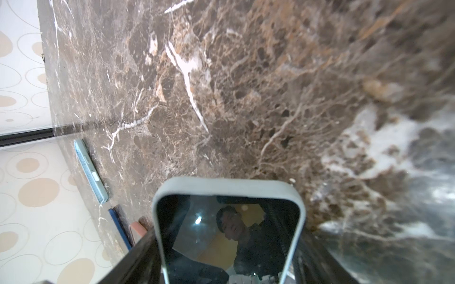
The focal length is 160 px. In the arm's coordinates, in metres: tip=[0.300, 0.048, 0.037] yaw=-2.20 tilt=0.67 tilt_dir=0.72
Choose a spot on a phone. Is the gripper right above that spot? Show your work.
Phone: pixel (255, 231)
Spot straight below the gripper: (225, 231)
Offset right in the image ≈ 0.017 m
Offset up in the image ≈ 0.010 m
Image right, in the arm's axes = (cos(yaw), sin(yaw)) = (cos(-2.20), sin(-2.20)) = (-0.589, -0.808)
Image up, in the arm's axes = (-sin(yaw), cos(yaw)) = (0.808, -0.589)
Move = offset right × image right + offset up × image up = 0.017 × (-0.589, -0.808) + 0.010 × (0.808, -0.589) = (-0.002, -0.020) m
New position = tip + move = (0.300, 0.048) + (-0.002, -0.020) = (0.298, 0.028) m
Length of the move = √((-0.002)² + (-0.020)²) = 0.02010 m
Lined up (within 0.02 m)? 0.02010 ≥ 0.02, so no
